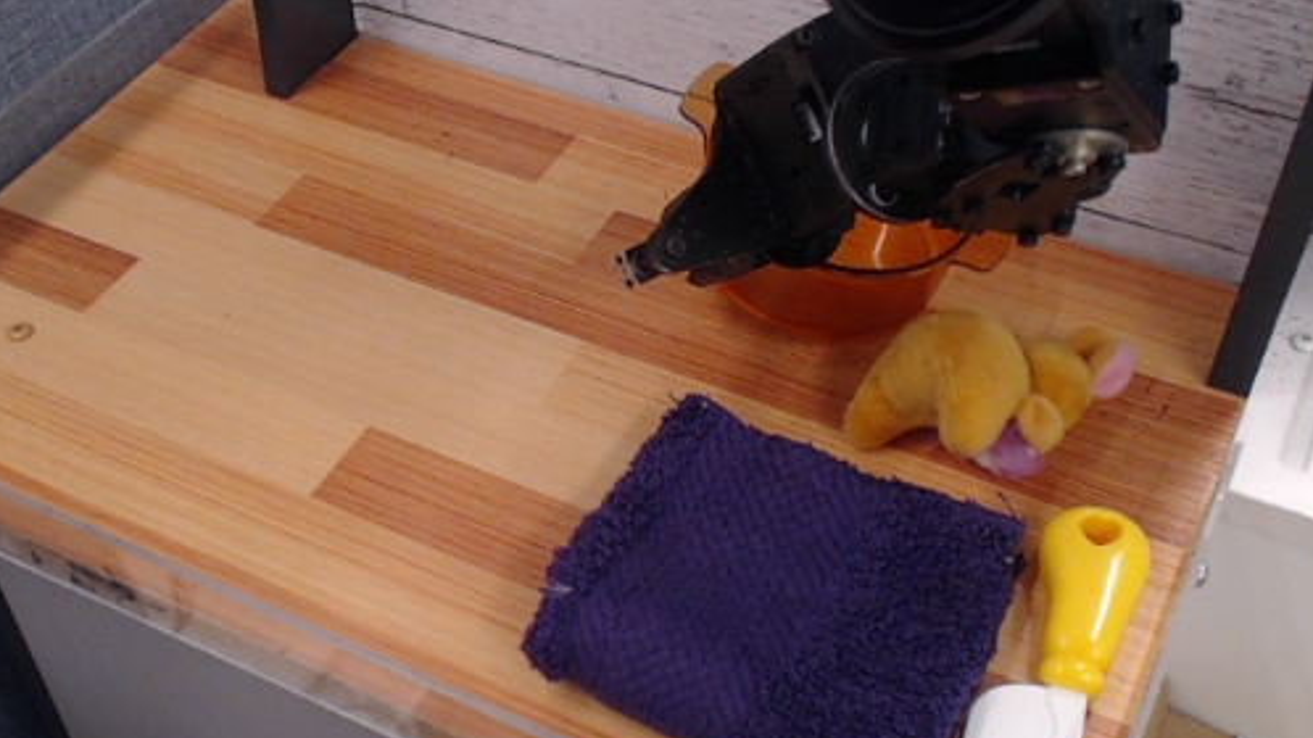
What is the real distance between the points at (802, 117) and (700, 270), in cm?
8.7
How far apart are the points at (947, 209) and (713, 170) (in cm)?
7.5
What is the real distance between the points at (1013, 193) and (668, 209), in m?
0.128
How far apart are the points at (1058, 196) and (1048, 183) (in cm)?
1.1
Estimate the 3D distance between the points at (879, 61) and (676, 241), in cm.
6.7
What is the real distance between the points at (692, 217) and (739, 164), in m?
0.020
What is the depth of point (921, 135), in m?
0.357
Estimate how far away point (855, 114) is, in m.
0.380
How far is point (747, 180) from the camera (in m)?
0.419
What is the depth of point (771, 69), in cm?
39.5
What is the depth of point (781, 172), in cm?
41.1
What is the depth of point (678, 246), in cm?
41.0
